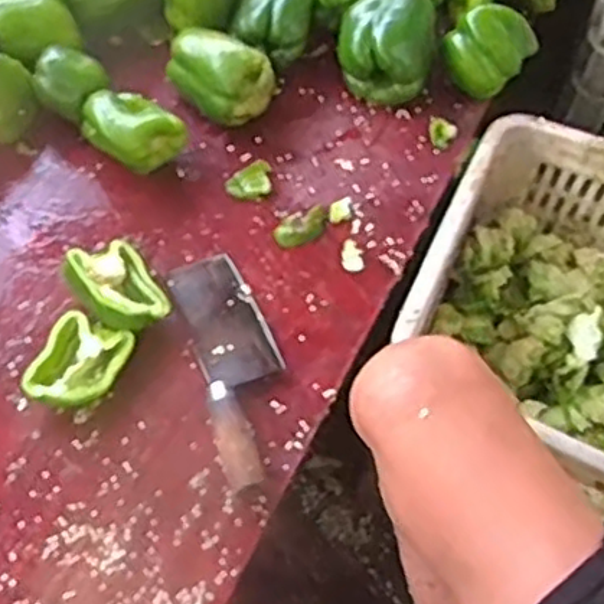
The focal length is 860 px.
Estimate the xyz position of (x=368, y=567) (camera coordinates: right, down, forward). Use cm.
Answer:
(7.1, 28.5, 93.9)

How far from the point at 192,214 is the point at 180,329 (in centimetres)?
13.4

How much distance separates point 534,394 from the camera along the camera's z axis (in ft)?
2.91

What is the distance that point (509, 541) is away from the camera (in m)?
0.54

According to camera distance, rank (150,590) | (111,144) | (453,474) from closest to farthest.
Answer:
(453,474)
(150,590)
(111,144)

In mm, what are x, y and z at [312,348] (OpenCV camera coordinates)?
(9, 39, 747)

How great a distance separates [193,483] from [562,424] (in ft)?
1.33

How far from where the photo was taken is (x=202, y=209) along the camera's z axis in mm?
823

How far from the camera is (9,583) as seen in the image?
61.8 centimetres

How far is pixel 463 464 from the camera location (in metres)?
0.55

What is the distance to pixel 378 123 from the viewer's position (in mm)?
900

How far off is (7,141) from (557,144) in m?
0.55

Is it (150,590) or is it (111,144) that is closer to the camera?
(150,590)

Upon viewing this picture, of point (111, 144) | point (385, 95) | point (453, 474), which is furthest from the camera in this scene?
point (385, 95)

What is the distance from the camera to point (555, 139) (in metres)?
0.89

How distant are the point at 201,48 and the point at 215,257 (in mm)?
213

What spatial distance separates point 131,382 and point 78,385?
0.154 ft

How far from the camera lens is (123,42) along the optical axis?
3.019 ft

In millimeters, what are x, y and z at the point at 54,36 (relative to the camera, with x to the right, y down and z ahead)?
(-245, -263, 842)

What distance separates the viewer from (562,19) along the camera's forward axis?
4.654 ft

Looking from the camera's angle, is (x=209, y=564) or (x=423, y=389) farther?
(x=209, y=564)

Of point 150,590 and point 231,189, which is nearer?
point 150,590

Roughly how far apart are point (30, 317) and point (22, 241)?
0.276 ft
